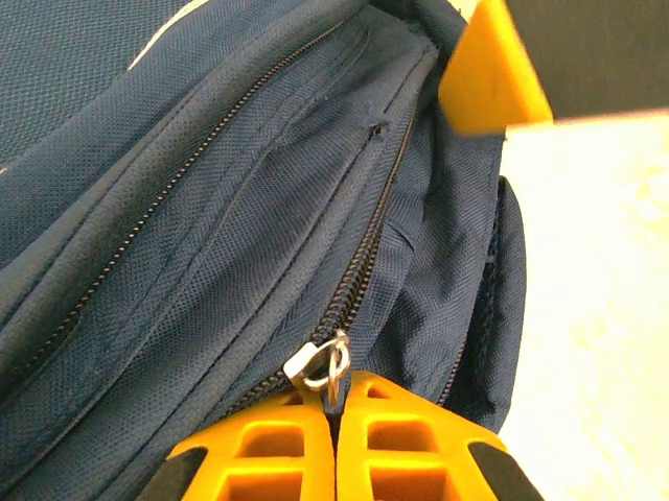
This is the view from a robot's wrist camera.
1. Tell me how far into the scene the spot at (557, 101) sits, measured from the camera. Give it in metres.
0.077 meters
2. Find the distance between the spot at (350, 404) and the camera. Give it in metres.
0.077 meters
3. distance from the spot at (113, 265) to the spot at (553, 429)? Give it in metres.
0.215 meters
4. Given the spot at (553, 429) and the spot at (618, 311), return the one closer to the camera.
The spot at (553, 429)
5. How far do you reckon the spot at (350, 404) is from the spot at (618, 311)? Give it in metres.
0.227 meters
